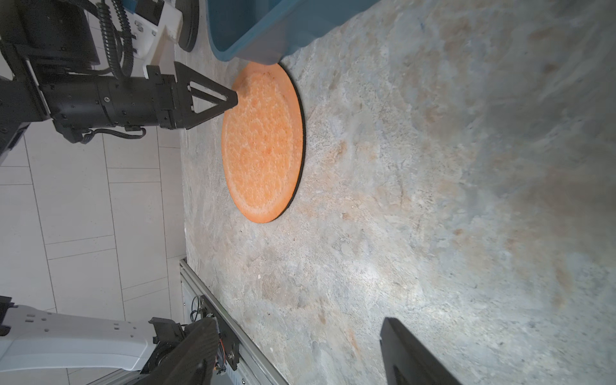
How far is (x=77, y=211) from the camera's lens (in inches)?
22.64

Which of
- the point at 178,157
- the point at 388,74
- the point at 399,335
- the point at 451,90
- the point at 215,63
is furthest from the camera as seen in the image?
the point at 178,157

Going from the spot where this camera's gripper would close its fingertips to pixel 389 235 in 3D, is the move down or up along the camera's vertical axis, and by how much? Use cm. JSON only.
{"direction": "up", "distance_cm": 2.4}

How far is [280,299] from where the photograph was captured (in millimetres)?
322

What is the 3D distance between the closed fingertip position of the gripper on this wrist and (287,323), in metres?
0.249

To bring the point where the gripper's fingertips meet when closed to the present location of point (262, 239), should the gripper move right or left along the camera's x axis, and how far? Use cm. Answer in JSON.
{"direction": "left", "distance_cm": 5.8}

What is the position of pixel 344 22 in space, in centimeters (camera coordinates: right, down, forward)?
(4.1, -15.4, 19.8)

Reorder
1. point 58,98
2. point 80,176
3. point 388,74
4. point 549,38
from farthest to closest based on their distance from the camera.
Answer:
1. point 80,176
2. point 58,98
3. point 388,74
4. point 549,38

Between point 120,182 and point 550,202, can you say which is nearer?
point 550,202

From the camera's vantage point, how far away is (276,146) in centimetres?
29.0

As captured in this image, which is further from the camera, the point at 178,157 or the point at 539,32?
the point at 178,157

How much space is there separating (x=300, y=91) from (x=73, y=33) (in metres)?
0.246

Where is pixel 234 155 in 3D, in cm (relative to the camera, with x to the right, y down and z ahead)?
(-11.4, -7.8, 37.8)

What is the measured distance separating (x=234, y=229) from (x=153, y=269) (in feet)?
1.623

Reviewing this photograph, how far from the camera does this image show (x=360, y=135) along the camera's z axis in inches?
7.84

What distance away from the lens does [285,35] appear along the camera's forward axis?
20.7cm

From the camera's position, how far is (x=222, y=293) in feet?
1.626

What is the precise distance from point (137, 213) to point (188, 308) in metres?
0.331

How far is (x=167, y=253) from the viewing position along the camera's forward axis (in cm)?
73.6

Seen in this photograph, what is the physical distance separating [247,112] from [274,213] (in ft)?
0.501

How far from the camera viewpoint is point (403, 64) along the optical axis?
0.547 feet

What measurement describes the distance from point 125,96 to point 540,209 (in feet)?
1.296

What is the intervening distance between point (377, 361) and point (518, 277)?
0.140 meters

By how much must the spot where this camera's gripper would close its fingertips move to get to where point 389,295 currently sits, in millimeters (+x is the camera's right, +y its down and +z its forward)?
(80, 27, 98)

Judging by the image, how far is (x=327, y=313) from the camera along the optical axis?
0.833ft

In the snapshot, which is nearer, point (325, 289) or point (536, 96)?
point (536, 96)

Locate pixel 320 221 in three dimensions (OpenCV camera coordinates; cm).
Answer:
(2.4, 2.1, 24.8)
